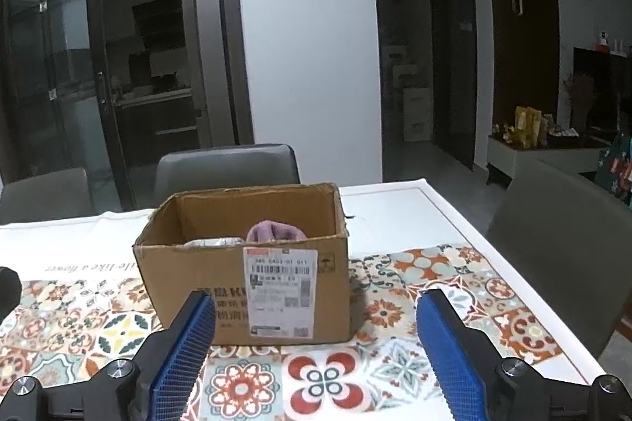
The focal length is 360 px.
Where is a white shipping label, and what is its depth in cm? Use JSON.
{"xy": [278, 275], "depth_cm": 36.1}
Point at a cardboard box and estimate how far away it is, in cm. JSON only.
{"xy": [301, 304], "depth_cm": 37.8}
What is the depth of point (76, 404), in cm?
6.3
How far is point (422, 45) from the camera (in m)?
3.418
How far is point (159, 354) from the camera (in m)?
0.084
